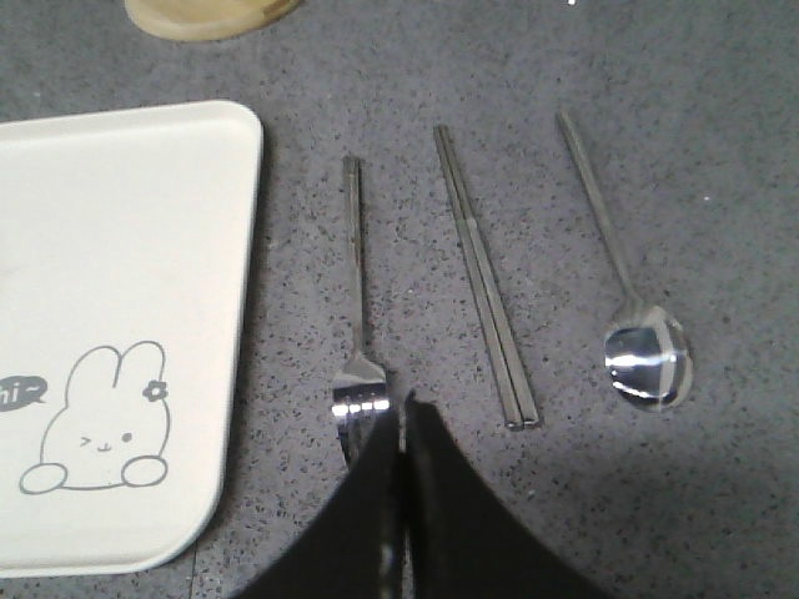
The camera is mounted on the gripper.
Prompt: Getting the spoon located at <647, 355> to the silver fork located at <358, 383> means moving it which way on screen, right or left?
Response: left

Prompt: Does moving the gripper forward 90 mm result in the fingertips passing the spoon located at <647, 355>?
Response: No

